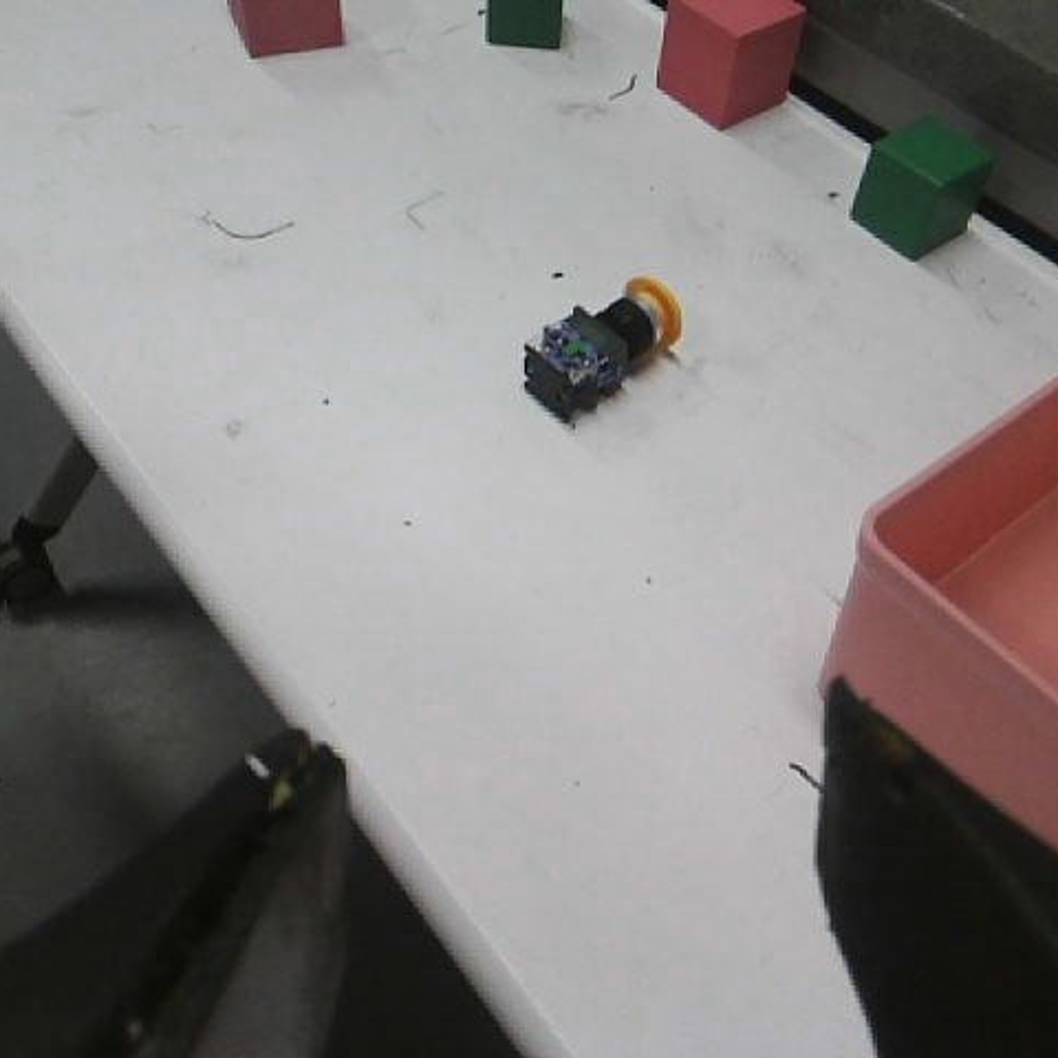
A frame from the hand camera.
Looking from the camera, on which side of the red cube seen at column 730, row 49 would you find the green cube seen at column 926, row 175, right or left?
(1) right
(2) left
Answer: (1) right
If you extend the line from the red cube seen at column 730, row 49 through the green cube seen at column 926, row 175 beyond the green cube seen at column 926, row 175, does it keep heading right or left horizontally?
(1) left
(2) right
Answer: (2) right
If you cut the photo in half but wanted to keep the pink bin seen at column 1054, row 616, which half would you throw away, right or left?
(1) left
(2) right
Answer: (1) left
